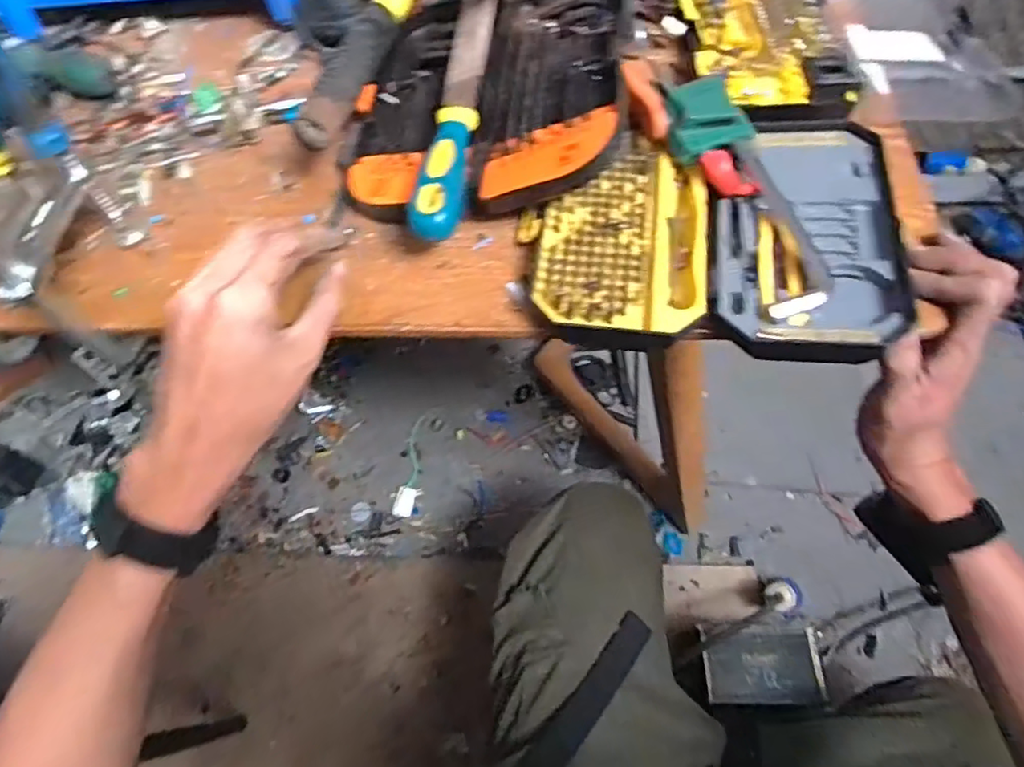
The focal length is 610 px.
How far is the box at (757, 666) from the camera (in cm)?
81.4
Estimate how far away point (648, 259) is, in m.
0.382
